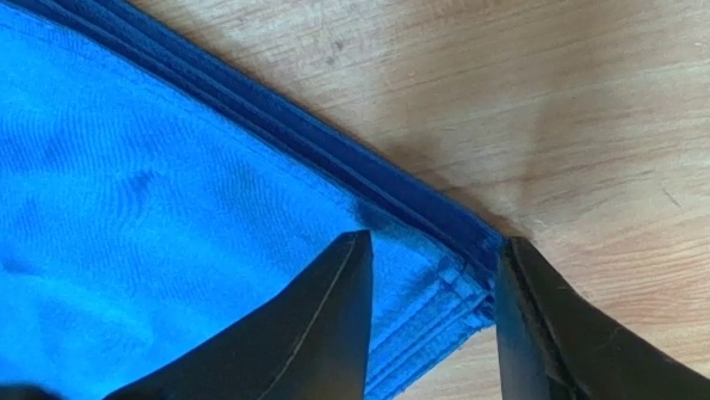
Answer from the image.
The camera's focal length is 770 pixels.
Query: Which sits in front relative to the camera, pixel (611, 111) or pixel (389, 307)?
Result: pixel (611, 111)
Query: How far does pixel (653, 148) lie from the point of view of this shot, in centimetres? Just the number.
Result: 13.5
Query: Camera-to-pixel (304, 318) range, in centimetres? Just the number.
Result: 10.2
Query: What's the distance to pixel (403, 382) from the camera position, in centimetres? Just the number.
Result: 18.8
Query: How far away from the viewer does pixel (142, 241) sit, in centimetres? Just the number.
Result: 17.9
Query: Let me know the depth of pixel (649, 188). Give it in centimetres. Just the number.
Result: 14.2
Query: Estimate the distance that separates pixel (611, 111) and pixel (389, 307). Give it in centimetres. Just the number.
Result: 6.8
